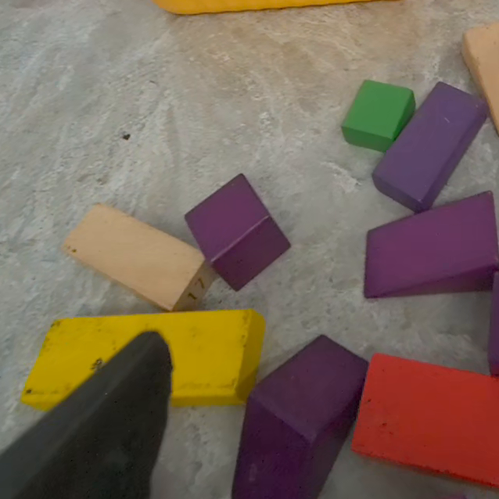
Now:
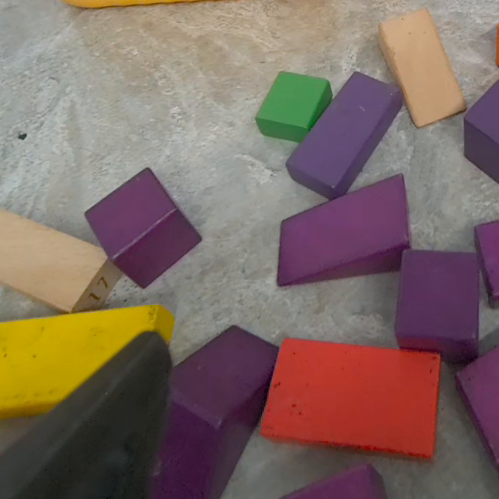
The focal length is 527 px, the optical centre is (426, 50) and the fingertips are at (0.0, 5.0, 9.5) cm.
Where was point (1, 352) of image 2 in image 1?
[110, 344]
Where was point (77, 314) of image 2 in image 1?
[177, 313]
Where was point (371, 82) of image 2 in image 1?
[455, 93]
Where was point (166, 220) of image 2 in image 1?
[259, 227]
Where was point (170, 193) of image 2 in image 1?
[261, 198]
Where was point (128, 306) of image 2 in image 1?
[223, 309]
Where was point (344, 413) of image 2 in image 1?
[435, 437]
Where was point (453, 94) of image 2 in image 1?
out of view
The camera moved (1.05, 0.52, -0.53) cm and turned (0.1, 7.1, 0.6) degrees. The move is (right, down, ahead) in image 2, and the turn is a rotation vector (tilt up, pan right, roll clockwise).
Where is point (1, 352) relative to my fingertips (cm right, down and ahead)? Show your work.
In image 1: (110, 344)
Lens distortion: small
Corrected for the turn = (110, 344) rotated by (-0.1, -7.1, -0.6) degrees = (17, 375)
Shift in y = 375 - 352 = 23 px
Pixels from centre = 375 - 50 = 325 px
Depth = (focal length * move down - pixels from centre * move ahead) / shift = (527 * 0.52 - 325 * (-0.53)) / 23 = (274.04 - (-172.25)) / 23 = 446.29 / 23 = 19.4 cm
Right of the camera: about -15.7 cm
Down from the camera: about 10.4 cm
Offset = (right, down, depth) - fingertips = (-15.7, 10.4, 19.4) - (0.0, 5.0, 9.5) = (-15.7, 5.4, 9.9) cm
If I closed now, would that point be between the fingertips? no
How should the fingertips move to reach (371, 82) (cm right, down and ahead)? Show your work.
In image 1: (455, 93)
Lens distortion: small
Corrected for the turn = (455, 93) rotated by (-0.1, -7.1, -0.6) degrees = (390, 94)
Shift in x = 390 - 371 = 19 px
Pixels from centre = 390 - 426 = -36 px
Depth = (focal length * move right - pixels from centre * move ahead) / shift = (527 * 1.05 - (-36) * (-0.53)) / 19 = (553.35 - 19.08) / 19 = 534.27 / 19 = 28.1 cm
Right of the camera = (x - centre x) * depth / focal length = (371 - 426) * 28.1 / 527 = -2.9 cm
Down from the camera = (y - centre y) * depth / focal length = (82 - 50) * 28.1 / 527 = 1.7 cm
Offset = (right, down, depth) - fingertips = (-2.9, 1.7, 28.1) - (0.0, 5.0, 9.5) = (-2.9, -3.3, 18.6) cm
If I closed now, would that point be between the fingertips? no
